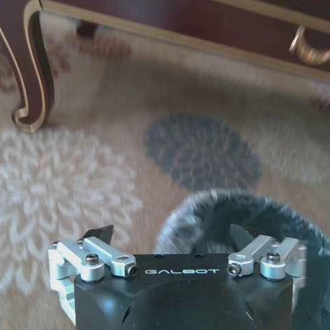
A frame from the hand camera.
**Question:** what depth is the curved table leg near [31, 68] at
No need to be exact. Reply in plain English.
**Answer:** About 59 centimeters.

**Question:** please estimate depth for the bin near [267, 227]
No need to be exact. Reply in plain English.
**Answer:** 36 centimeters, roughly.

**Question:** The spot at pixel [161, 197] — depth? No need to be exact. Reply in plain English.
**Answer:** Somewhere near 65 centimeters.

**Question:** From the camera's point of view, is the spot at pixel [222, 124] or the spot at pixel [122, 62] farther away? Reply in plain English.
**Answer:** The spot at pixel [122, 62] is the more distant one.

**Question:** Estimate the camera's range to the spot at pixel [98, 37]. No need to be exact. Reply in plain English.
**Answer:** 126 centimeters, roughly.

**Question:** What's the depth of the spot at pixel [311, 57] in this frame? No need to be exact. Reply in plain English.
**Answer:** The depth is 59 centimeters.

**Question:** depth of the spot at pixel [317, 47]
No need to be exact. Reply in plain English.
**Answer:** Maybe 57 centimeters.

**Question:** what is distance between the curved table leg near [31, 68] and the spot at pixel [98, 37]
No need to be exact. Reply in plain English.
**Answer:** Somewhere around 77 centimeters.

